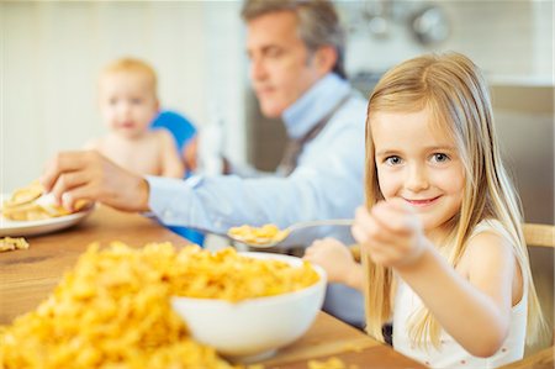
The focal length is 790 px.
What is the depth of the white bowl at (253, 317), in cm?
77.4
